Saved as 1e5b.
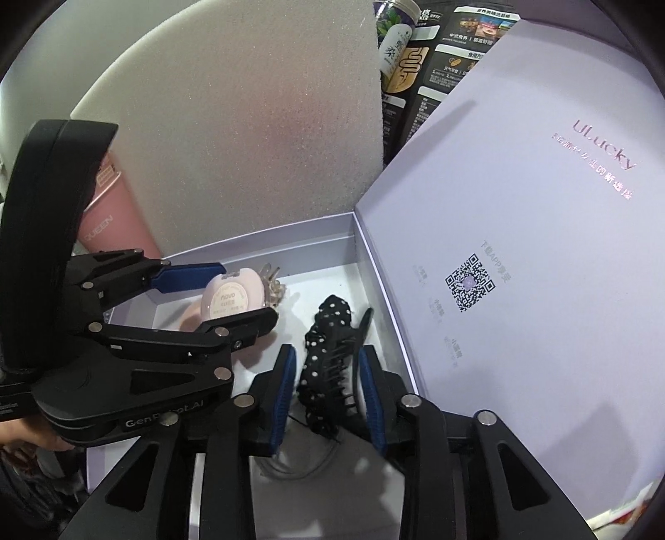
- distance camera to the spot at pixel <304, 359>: 0.18 metres
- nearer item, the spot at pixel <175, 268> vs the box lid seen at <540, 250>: The box lid seen at <540, 250>
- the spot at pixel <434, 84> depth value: 0.15 metres
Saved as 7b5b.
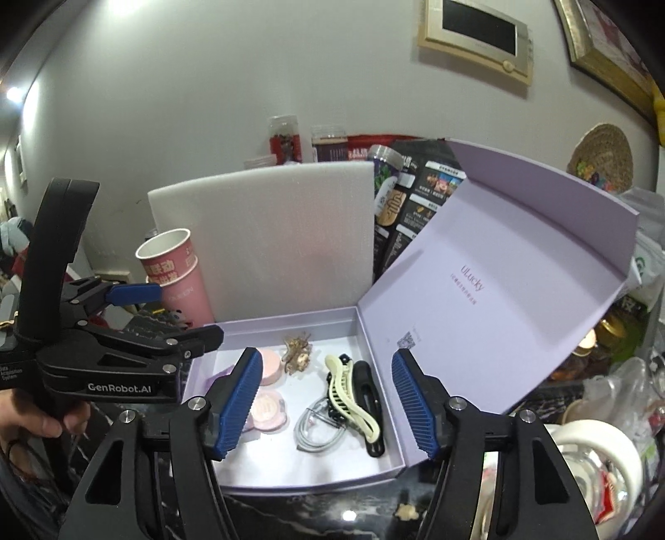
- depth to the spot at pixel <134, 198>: 0.60 metres
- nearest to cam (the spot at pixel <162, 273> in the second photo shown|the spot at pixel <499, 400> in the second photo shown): The spot at pixel <499, 400> in the second photo shown
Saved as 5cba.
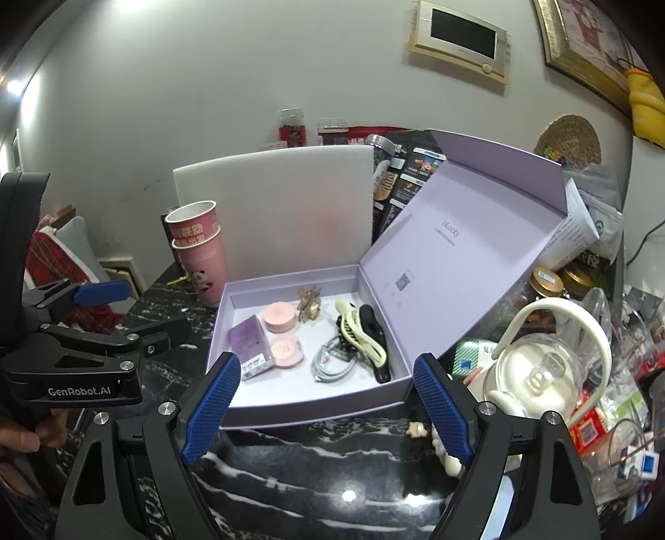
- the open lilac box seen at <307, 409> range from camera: 0.24 metres
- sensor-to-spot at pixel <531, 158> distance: 0.15 metres
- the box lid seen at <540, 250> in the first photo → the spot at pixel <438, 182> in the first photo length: 0.07 metres
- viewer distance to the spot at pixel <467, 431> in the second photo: 0.06 metres
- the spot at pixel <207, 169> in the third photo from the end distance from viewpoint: 0.18 metres
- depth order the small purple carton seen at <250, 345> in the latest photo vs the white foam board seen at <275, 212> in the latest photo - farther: The white foam board
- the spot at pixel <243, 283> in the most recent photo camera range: 0.40 metres
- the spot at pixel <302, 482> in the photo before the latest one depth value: 0.21 metres
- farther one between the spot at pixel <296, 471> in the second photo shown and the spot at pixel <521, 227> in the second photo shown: The spot at pixel <296, 471> in the second photo shown
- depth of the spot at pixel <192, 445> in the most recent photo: 0.06 metres
